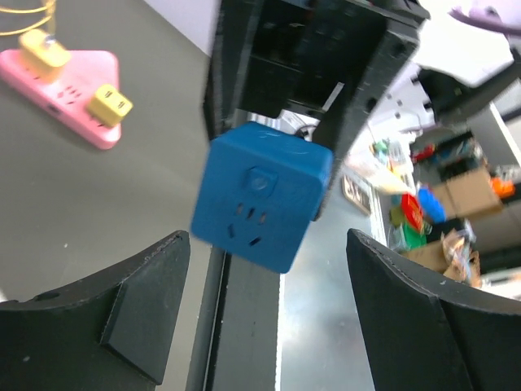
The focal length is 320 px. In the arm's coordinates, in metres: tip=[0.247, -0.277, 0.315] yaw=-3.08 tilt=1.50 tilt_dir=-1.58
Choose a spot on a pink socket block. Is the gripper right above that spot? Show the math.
Pink socket block: at (63, 98)
Spot straight below the gripper: (230, 255)
Error right in the image ≈ -0.109 m
Error up in the image ≈ 0.251 m
Image right, in the arm's axes = (cos(yaw), sin(yaw)) = (cos(-3.08), sin(-3.08)) = (-0.998, -0.062)
Image up, in the arm's axes = (-sin(yaw), cos(yaw)) = (0.062, -0.998)
Move = error right · image right + error up · image up = -0.109 · (-0.998, -0.062) + 0.251 · (0.062, -0.998) = (0.124, -0.244) m
Goal = tip + move = (0.247, -0.277) + (0.124, -0.244) = (0.371, -0.521) m
Length of the move = √(0.124² + (-0.244)²) = 0.274 m
Lined up (within 0.02 m)? 0.274 ≥ 0.02, so no
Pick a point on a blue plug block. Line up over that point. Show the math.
Blue plug block: at (264, 183)
Spot straight below the gripper: (230, 255)
Error right in the image ≈ -0.010 m, after correcting for the viewing angle (in raw pixels, the point is right of the landing spot)
Error up in the image ≈ 0.021 m
Image right, in the arm's axes = (cos(yaw), sin(yaw)) = (cos(-3.08), sin(-3.08)) = (-0.998, -0.062)
Image up, in the arm's axes = (-sin(yaw), cos(yaw)) = (0.062, -0.998)
Move = error right · image right + error up · image up = -0.010 · (-0.998, -0.062) + 0.021 · (0.062, -0.998) = (0.011, -0.020) m
Goal = tip + move = (0.247, -0.277) + (0.011, -0.020) = (0.258, -0.297) m
Length of the move = √(0.011² + (-0.020)²) = 0.023 m
Lined up before moving (within 0.02 m)? 0.023 ≥ 0.02, so no
